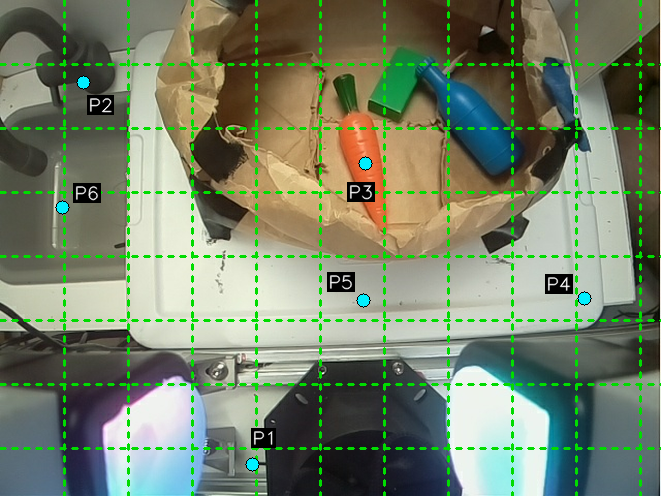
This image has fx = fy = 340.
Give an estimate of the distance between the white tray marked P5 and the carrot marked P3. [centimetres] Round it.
Approx. 11 centimetres.
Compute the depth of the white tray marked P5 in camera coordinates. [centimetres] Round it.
Approx. 29 centimetres.
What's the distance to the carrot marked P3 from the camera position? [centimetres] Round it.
Approx. 27 centimetres.
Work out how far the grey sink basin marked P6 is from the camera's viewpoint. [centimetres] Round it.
Approx. 36 centimetres.
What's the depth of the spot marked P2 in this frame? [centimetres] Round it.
Approx. 32 centimetres.
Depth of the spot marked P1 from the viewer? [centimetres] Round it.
Approx. 29 centimetres.
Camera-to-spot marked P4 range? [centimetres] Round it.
Approx. 28 centimetres.
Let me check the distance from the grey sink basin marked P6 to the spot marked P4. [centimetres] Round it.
Approx. 52 centimetres.
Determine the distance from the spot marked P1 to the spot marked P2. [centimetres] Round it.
Approx. 40 centimetres.
